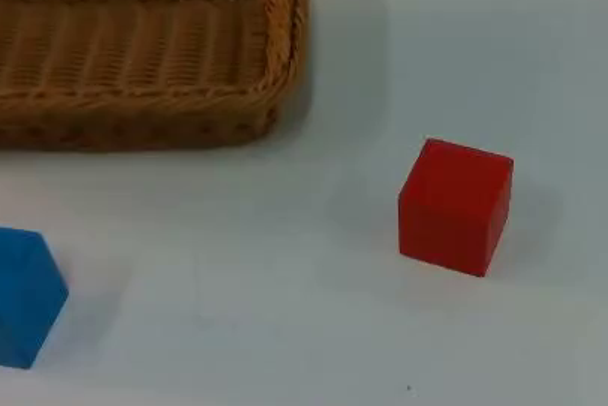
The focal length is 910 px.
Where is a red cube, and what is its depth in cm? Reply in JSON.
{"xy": [456, 205], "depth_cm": 45.8}
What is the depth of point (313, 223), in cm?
51.5
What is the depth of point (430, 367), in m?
0.45
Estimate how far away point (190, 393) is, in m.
0.44
